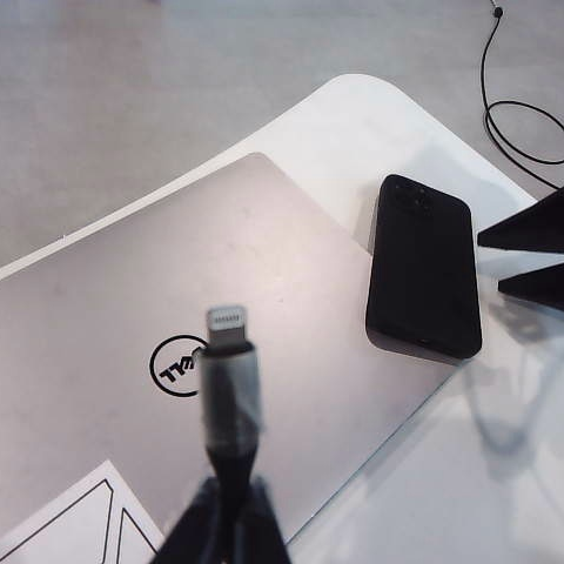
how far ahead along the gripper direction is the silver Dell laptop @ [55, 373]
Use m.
Roughly 0.18 metres
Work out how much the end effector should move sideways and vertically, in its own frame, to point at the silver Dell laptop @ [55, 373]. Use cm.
Left by 12 centimetres, down by 11 centimetres
